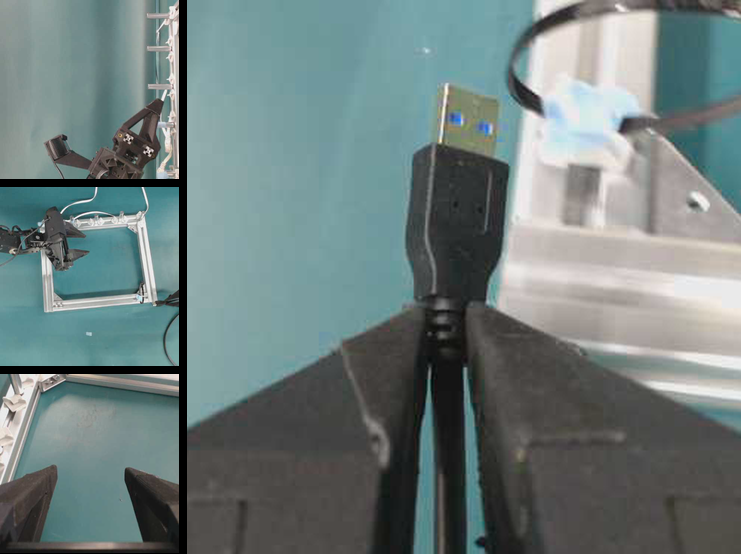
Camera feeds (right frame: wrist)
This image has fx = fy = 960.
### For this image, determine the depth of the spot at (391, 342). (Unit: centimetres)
12.9 cm

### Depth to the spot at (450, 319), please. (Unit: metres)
0.144 m

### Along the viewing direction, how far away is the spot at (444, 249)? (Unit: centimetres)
14.7 cm

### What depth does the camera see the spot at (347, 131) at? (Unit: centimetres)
26.1 cm

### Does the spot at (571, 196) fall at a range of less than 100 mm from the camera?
no

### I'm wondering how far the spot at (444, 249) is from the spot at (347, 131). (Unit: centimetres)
12.3 cm

